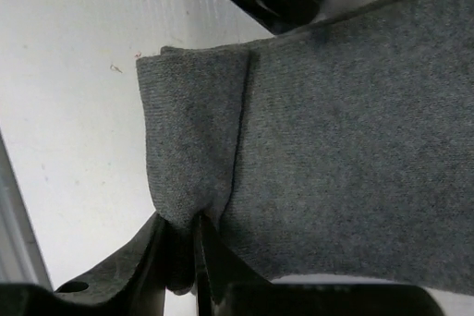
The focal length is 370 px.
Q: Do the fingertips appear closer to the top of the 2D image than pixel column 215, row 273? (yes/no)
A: Yes.
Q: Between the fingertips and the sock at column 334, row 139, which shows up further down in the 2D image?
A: The fingertips.
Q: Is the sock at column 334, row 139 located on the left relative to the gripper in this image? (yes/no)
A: No.
